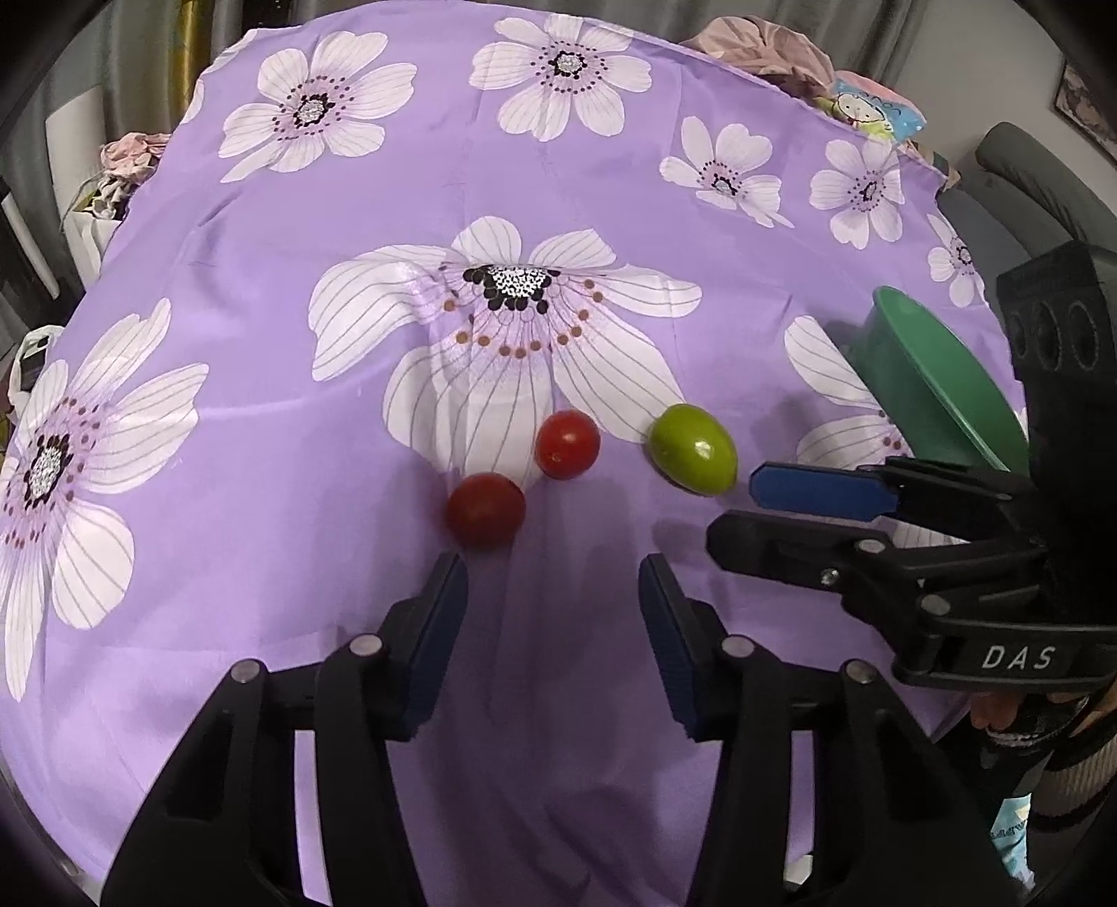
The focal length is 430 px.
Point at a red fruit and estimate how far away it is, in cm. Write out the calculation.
Location: (486, 508)
Opposite edges: (485, 473), (485, 548)
Size in the image = 548 - 473 = 75 px
Physical size ≈ 2.7 cm
Distance from the camera = focal length × physical size / size in the image = 430 × 2.7 / 75 = 15.5 cm
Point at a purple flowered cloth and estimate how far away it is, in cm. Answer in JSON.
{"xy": [409, 231], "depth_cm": 27.4}
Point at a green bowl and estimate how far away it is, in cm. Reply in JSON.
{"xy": [921, 372], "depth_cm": 18.6}
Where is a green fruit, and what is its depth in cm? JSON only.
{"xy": [692, 448], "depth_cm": 17.6}
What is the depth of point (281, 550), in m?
0.134
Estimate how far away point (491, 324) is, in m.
0.210
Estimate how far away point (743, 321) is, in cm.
25.8
